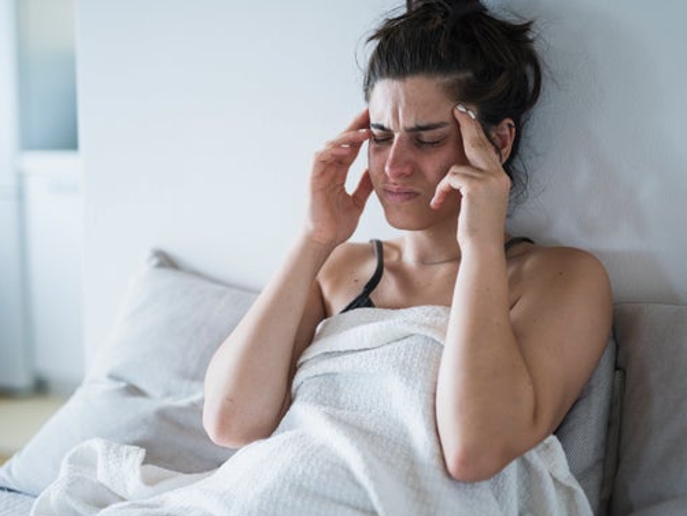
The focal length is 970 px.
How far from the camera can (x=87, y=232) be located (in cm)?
228

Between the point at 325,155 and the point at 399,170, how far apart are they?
184mm

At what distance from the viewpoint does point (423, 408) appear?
1.37m

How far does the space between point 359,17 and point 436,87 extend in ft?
1.35

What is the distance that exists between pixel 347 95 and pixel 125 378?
2.32ft

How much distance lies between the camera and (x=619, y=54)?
164 cm

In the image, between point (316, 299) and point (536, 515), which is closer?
point (536, 515)

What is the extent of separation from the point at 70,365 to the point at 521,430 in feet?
9.43

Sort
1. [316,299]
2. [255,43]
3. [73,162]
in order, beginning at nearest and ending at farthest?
1. [316,299]
2. [255,43]
3. [73,162]

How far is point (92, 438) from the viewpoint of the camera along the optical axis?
174 centimetres

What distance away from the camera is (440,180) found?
5.12ft

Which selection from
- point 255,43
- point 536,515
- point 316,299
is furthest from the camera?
point 255,43

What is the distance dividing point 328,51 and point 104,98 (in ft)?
1.95

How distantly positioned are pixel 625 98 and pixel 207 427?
895mm

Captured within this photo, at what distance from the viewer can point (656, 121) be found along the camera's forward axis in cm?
162

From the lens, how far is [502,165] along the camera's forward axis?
1629 mm

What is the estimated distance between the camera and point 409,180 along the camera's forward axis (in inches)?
61.2

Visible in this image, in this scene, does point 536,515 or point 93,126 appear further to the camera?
point 93,126

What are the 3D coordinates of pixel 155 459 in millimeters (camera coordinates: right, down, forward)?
(-329, 352, 1684)

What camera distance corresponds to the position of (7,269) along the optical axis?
3868 mm

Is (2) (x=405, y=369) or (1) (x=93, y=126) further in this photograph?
(1) (x=93, y=126)

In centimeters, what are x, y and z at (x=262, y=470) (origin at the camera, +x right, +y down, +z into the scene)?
(-11, 30, 136)

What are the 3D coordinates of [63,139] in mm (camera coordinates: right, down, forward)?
(-1150, -487, 3988)
